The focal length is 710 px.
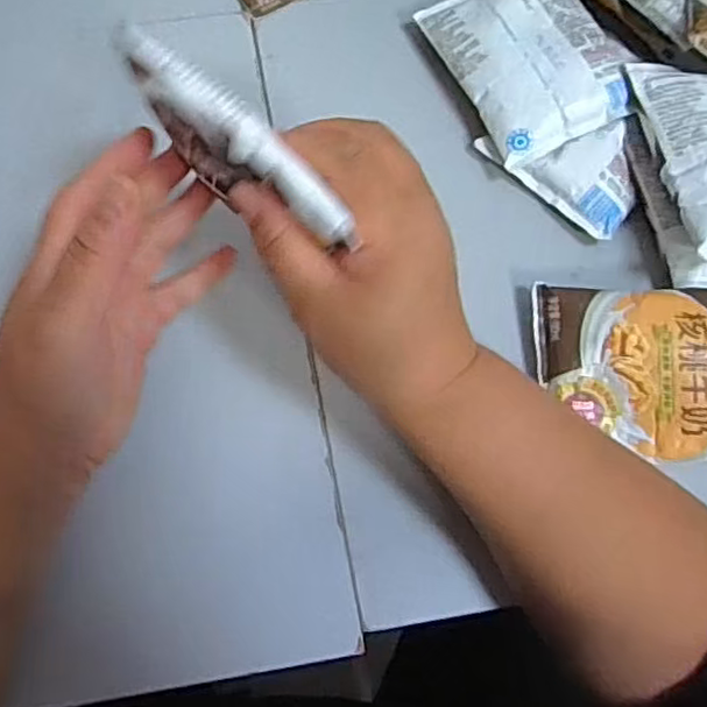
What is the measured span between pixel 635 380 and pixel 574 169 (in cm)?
13.0

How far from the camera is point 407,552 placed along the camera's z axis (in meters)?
0.380

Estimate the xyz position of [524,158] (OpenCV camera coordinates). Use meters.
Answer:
(0.101, -0.120, 0.435)

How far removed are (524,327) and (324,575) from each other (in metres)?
0.175

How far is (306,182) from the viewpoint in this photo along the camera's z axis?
27.8cm

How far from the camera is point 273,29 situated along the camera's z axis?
1.536ft

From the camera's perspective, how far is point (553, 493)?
321 mm

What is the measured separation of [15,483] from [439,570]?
0.209m

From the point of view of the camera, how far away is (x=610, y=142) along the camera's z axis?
435 mm

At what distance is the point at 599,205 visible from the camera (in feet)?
1.414

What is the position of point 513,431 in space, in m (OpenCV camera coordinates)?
(0.068, 0.032, 0.325)

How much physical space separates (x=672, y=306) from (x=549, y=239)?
0.079m

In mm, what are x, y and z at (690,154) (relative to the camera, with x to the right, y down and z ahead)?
(185, -113, 409)

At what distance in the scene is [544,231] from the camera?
0.438m

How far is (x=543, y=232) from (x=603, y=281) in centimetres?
4.6

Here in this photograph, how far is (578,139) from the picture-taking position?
43.6cm

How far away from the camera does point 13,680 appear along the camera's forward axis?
12.40 inches

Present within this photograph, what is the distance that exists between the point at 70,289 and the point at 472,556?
241mm
